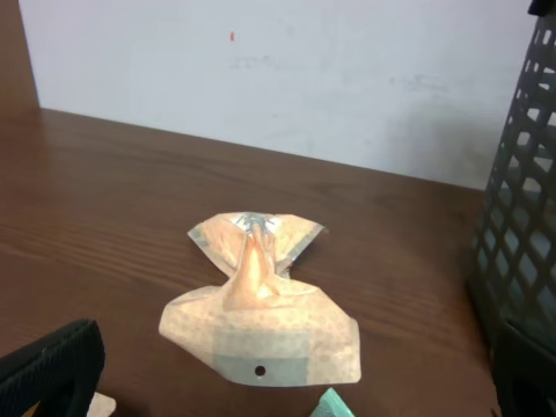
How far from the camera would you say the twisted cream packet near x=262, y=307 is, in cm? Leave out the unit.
27.1
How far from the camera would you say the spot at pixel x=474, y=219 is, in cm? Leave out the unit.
50.5
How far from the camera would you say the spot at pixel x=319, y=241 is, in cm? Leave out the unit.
42.2
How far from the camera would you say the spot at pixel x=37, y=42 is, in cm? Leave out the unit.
61.6
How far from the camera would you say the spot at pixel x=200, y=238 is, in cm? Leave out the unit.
37.7
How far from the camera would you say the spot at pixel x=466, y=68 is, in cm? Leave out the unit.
51.1
